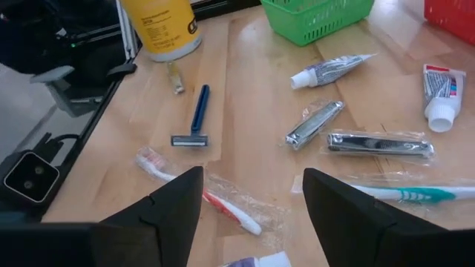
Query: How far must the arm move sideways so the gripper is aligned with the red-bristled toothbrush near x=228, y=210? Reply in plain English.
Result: The lateral shift required before the jaws line up with the red-bristled toothbrush near x=228, y=210 is 0.6 inches to the left.
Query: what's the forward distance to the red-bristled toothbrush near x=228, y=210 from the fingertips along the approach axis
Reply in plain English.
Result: Along the gripper's pointing direction, the red-bristled toothbrush near x=228, y=210 lies ahead of the fingertips by 2.5 inches.
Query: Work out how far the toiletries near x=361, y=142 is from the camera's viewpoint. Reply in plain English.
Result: The toiletries near x=361, y=142 lie at roughly 8.1 inches from the camera.
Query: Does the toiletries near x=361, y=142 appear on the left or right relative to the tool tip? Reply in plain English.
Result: To grasp the toiletries near x=361, y=142, the jaws have to slide right.
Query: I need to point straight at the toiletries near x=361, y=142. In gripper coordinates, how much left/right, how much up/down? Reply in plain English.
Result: To line the gripper up with the toiletries near x=361, y=142 in its own frame, it should move 3.8 inches to the right and 0.9 inches down.
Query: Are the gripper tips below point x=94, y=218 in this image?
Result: No.
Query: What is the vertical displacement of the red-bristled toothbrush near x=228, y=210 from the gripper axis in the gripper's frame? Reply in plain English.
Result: In the wrist view, the vertical jog that puts the tool tip in line with the red-bristled toothbrush near x=228, y=210 is 2.7 inches down.
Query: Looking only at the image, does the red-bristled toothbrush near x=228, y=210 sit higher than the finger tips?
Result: No.
